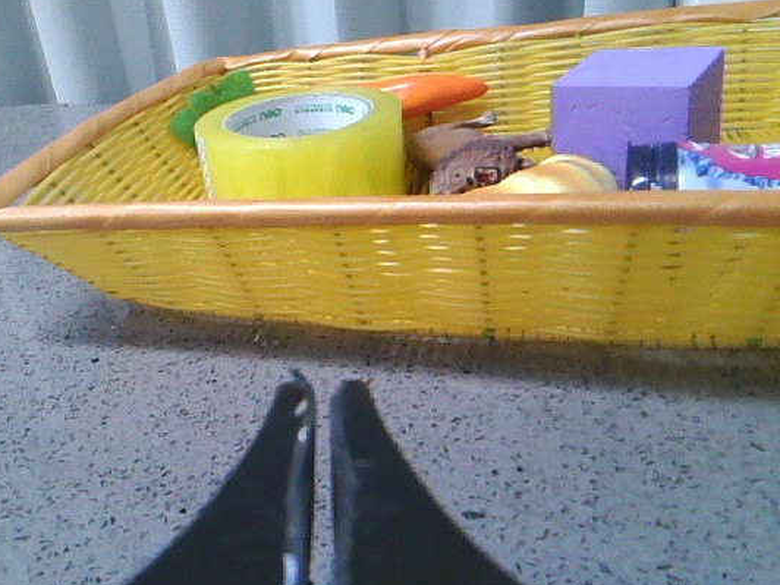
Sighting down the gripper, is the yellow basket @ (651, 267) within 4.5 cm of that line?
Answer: no
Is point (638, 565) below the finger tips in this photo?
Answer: yes
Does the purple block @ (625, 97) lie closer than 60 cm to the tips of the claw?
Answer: yes
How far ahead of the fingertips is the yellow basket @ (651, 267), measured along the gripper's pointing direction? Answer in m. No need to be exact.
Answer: 0.09 m
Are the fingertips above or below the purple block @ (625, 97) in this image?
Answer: below
